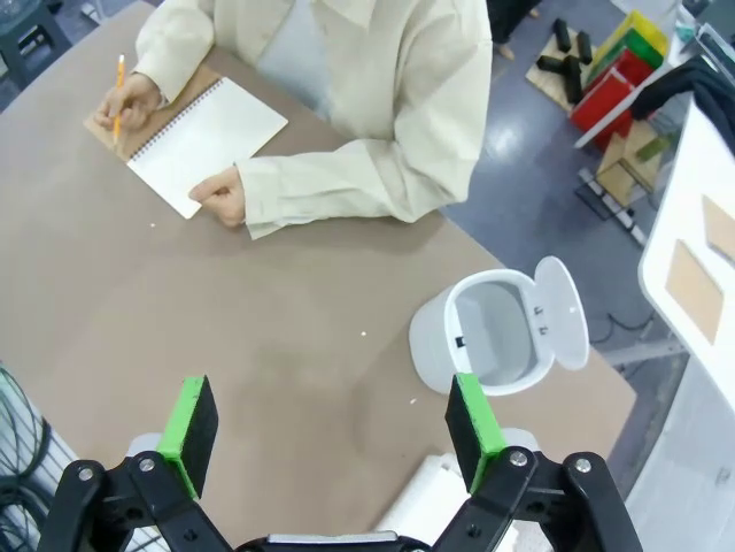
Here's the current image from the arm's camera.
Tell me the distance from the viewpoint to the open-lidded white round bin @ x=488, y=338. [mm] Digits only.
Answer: 530
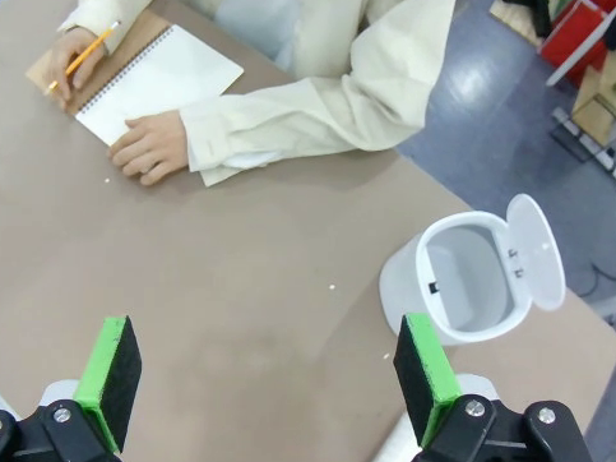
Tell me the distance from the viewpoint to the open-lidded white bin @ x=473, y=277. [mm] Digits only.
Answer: 538
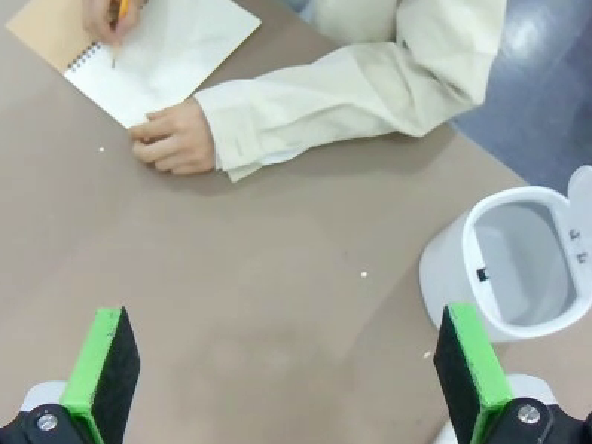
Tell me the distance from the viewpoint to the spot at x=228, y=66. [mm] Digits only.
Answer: 614
